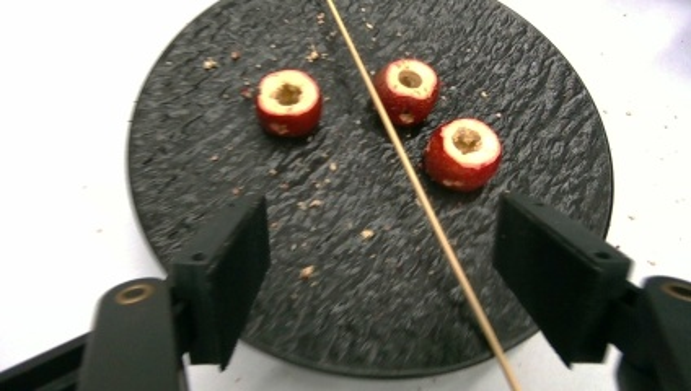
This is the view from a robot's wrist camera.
In the real scene, the thin wooden skewer near 411,171 and the surface at 284,150 are separated by 6 centimeters, point to point.
Comparing the thin wooden skewer near 411,171 with the surface at 316,35, the object at greater depth is the surface at 316,35.
Of the pair the surface at 284,150 and the surface at 289,281, the one farther out is the surface at 284,150.
Comparing the surface at 566,31 and the surface at 512,320, the smaller distance from the camera belongs to the surface at 512,320.
Straight-line distance, the surface at 360,326 to the surface at 566,31: 22 centimeters.
From where the picture was taken, the surface at 360,326 is about 12 centimeters away.
The surface at 184,181 appears at a camera distance of 14 centimeters.
